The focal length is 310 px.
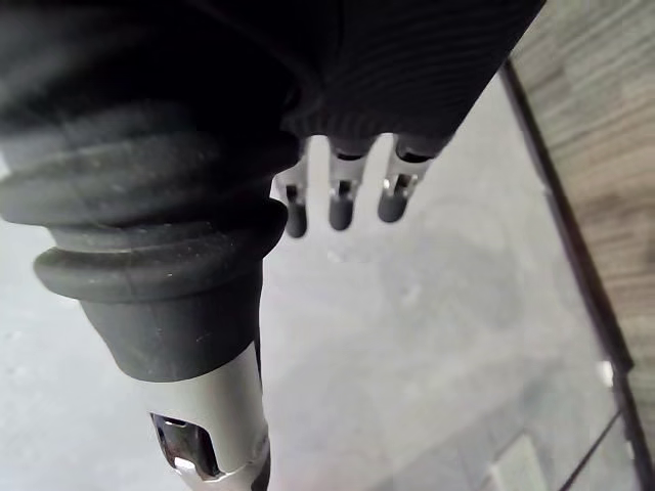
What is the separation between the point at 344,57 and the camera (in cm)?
6.2

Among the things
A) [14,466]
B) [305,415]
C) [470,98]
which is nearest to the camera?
[470,98]

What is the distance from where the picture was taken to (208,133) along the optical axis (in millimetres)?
44

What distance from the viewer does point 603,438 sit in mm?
531

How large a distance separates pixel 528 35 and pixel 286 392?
28.75 inches

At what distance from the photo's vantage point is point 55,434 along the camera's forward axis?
209mm

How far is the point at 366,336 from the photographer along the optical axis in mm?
345

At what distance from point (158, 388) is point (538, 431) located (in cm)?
57.0

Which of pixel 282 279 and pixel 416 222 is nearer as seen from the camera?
pixel 282 279

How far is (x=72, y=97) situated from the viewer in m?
0.04

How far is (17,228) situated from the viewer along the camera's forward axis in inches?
8.67

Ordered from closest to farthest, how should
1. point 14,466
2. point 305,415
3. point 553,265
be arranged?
point 14,466 → point 305,415 → point 553,265

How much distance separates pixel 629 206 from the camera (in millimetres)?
511

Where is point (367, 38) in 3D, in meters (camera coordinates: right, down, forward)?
(0.009, -0.041, 0.058)

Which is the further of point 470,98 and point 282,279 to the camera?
point 282,279

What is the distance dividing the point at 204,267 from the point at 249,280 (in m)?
0.01

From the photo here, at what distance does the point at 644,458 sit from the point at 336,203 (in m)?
0.85

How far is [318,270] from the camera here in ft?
1.09

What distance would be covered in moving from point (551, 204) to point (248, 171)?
2.370 ft

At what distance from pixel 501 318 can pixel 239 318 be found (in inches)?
19.68

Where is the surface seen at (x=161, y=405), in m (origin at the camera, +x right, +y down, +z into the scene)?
(-0.033, 0.031, 0.065)

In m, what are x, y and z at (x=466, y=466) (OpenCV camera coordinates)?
(0.177, 0.253, 0.372)

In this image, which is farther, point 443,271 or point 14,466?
point 443,271
